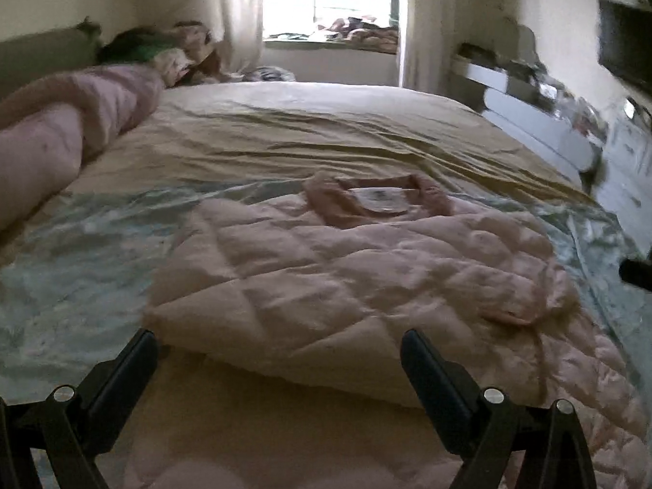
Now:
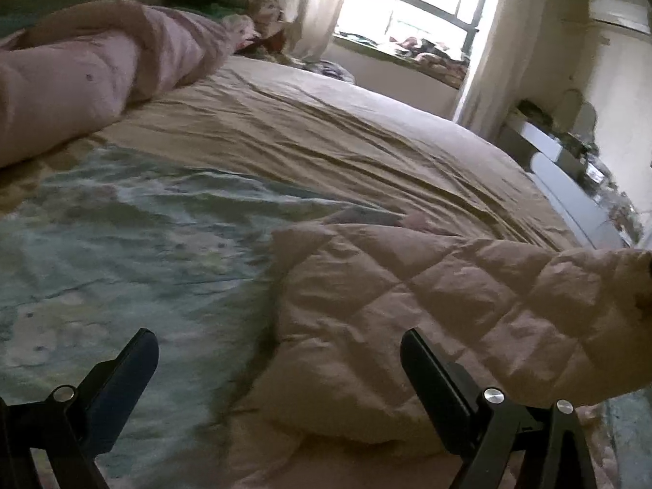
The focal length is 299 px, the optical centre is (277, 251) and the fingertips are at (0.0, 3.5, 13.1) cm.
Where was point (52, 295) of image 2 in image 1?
[48, 307]
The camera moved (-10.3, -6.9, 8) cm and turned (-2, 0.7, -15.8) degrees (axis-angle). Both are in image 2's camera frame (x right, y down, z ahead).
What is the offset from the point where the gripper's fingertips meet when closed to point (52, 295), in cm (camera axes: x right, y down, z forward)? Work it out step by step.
Same point in image 1: (48, 307)
Lens distortion: too large to triangulate
Depth: about 24.4 cm
Right of the camera: about -23.5 cm
Down from the camera: about 4.6 cm
Offset = (right, down, depth) - fingertips = (-23.5, 4.6, 24.4) - (0.0, 3.5, 13.1) = (-23.5, 1.1, 11.3) cm
Between the fingers? no
